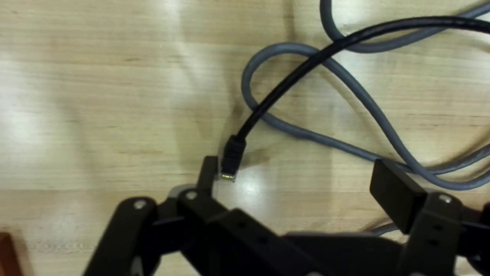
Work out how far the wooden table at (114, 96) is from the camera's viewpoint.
17.1 cm
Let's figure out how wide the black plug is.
1.2 cm
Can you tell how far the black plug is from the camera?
17.5 cm
